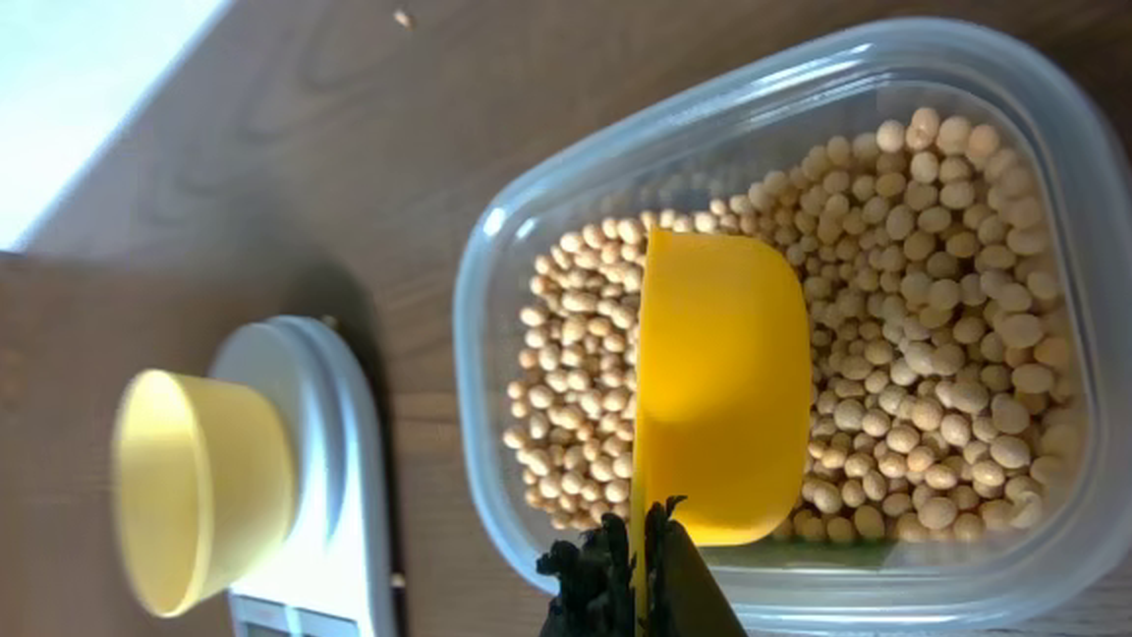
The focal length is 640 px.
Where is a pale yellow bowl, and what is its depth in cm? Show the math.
Position in the image: (203, 459)
Opposite edges: (204, 380), (204, 598)
Span in the image = 598 - 380 = 218 px
Real span ~ 10.0 cm
Distance = focal length * real span / span in the image = 640 * 10.0 / 218 = 29.4 cm
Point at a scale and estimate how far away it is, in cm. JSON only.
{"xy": [313, 600], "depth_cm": 33.8}
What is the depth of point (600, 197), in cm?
17.4
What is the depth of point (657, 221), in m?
0.179
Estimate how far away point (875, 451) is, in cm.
14.5
